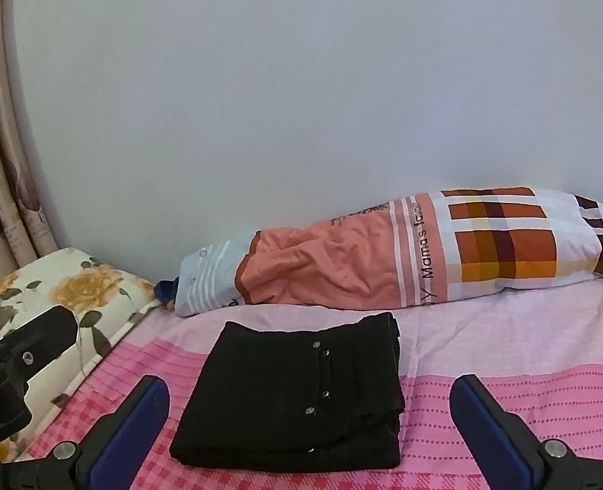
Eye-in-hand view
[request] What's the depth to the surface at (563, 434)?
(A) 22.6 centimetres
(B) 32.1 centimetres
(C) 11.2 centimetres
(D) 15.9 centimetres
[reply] (A)
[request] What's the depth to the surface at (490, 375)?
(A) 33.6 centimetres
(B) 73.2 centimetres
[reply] (A)
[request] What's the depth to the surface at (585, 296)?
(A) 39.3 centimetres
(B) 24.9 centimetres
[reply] (A)
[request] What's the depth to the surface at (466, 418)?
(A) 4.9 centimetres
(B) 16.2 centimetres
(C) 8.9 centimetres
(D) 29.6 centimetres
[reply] (C)
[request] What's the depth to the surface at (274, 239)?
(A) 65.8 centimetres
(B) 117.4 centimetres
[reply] (A)
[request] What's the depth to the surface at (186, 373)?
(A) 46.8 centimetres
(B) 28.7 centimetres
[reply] (A)
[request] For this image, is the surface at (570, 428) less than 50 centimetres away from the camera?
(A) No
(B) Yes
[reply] (B)
